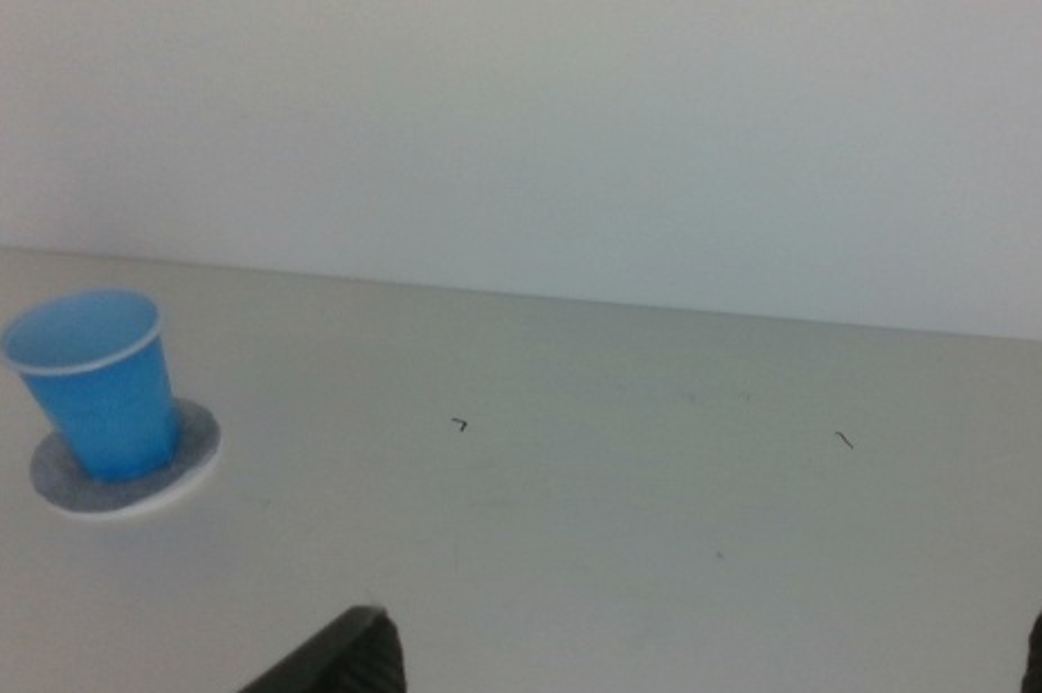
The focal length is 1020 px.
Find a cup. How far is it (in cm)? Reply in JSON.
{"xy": [102, 383], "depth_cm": 46.2}
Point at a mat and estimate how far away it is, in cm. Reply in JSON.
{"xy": [111, 491], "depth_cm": 49.3}
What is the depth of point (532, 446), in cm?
53.9
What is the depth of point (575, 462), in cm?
53.1
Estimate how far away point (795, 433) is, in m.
0.557
